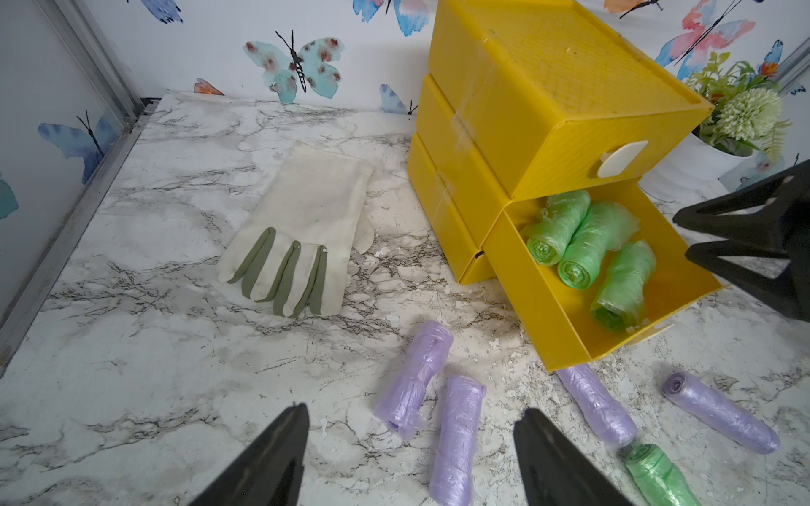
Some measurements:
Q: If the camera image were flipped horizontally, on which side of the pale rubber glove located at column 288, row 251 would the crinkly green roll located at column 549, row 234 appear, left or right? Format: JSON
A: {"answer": "left"}
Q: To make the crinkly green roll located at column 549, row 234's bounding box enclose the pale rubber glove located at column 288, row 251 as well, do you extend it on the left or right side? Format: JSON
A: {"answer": "left"}
